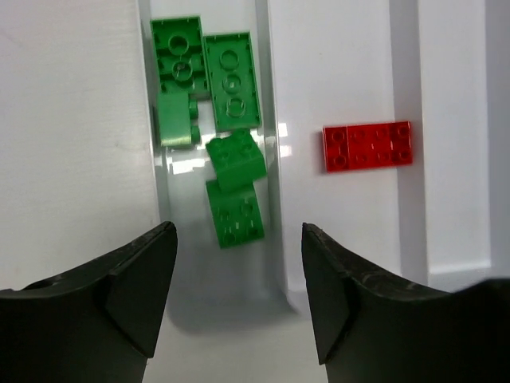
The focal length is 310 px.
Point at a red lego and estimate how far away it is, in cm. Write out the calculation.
Location: (374, 145)
Edge pixels: (324, 149), (410, 144)
Size in pixels = √((410 - 324)² + (149 - 144)²) = 86 px
Real size ≈ 6.1 cm
Depth = focal length × real size / size in pixels = 310 × 6.1 / 86 = 22.0 cm
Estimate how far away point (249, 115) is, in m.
0.215
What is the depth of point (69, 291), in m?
0.067
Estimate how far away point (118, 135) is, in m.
0.217
